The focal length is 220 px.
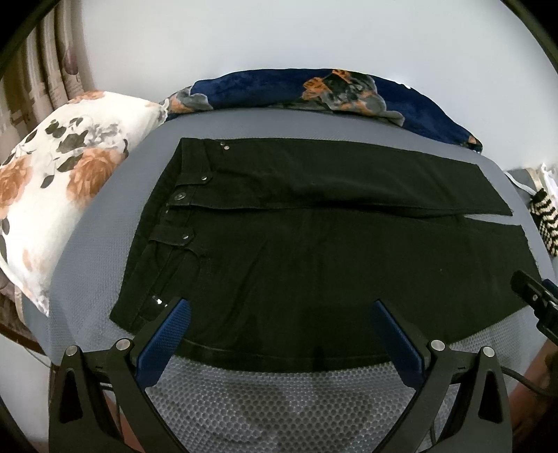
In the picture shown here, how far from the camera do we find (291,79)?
0.437m

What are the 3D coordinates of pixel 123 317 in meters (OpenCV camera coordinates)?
(-0.172, 0.091, 0.182)

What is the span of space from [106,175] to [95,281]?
26.9 centimetres

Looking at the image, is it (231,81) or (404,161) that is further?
(231,81)

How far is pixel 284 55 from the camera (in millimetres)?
449

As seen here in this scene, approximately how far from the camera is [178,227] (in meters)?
0.254

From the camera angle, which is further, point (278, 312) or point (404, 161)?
point (404, 161)

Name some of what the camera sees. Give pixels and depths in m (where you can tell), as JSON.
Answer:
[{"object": "white floral pillow", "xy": [59, 194]}, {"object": "navy floral blanket", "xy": [331, 91], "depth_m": 0.444}, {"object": "grey mesh-covered bed", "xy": [279, 400]}]

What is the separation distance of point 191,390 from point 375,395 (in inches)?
6.82

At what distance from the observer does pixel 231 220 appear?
0.869 ft

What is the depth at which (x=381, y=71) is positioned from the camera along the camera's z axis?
1.426ft

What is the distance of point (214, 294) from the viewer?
20.9 centimetres

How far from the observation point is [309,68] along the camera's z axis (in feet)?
1.546

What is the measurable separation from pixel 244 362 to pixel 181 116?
0.624 m

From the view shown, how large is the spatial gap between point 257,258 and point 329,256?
0.266ft

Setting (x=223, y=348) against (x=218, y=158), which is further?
(x=218, y=158)

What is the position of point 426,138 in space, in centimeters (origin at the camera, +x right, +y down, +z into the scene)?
(41.9, -27.6, 45.6)

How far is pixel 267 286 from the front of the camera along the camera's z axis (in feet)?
0.716
